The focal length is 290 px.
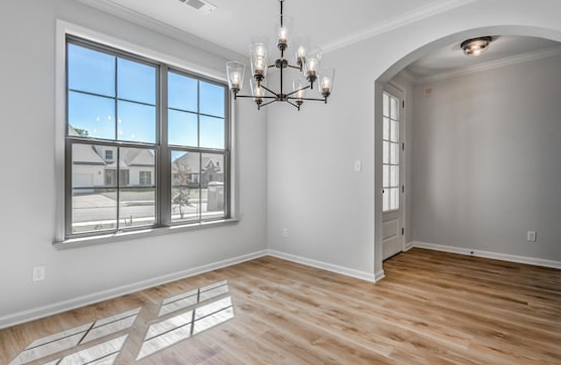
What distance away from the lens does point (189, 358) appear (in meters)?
1.98

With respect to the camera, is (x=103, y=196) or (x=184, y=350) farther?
(x=103, y=196)

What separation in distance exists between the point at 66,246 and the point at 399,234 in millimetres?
4329

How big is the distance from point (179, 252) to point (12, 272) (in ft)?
4.82

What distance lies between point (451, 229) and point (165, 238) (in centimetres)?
429

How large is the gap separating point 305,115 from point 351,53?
3.12 feet

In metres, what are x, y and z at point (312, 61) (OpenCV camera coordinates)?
(0.24, -0.90, 2.15)

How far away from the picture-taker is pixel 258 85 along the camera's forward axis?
7.08 ft

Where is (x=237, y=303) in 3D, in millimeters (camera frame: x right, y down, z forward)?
(-413, 1157, 2808)

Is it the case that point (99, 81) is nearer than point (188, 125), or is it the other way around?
point (99, 81)

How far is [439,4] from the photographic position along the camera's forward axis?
280cm

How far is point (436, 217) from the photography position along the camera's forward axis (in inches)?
191

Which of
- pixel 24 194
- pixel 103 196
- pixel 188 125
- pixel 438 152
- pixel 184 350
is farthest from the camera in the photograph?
pixel 438 152

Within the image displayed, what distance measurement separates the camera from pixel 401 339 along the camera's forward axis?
218cm

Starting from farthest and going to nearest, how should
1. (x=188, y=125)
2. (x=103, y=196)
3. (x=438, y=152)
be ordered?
(x=438, y=152), (x=188, y=125), (x=103, y=196)

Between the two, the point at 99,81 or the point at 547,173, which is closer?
the point at 99,81

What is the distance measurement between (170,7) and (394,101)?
3.37 m

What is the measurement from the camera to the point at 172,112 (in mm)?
3515

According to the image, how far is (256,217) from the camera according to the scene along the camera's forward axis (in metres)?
4.40

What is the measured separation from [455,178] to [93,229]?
16.4 feet

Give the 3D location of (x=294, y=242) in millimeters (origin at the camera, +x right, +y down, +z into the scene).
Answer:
(204, 866, 4238)

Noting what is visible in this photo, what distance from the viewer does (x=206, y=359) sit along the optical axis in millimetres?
1970

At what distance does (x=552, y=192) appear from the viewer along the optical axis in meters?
3.87
